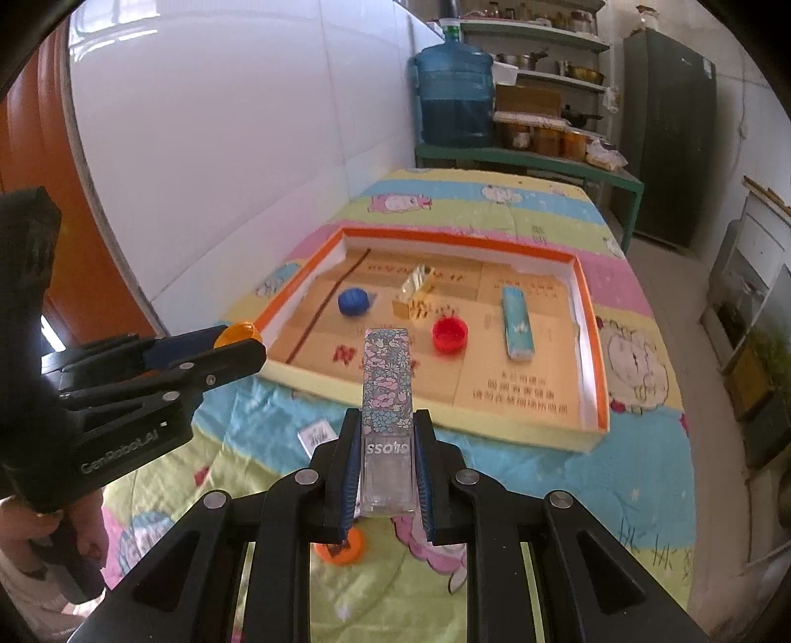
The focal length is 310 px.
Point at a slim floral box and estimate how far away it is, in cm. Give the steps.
Pixel: (387, 381)
Edges: (361, 422), (412, 422)
Size in pixels = 412 - 361 = 51 px
Actual size ≈ 1.9 cm
Depth = focal length × actual size / size in pixels = 310 × 1.9 / 51 = 11.5 cm
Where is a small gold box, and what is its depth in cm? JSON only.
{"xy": [418, 294], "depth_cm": 30.7}
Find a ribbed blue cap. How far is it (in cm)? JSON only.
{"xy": [352, 300], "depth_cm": 29.2}
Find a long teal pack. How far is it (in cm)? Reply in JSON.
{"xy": [517, 322], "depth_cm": 25.5}
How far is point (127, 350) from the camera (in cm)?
12.2
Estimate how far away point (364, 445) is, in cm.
10.6
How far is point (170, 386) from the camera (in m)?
0.096
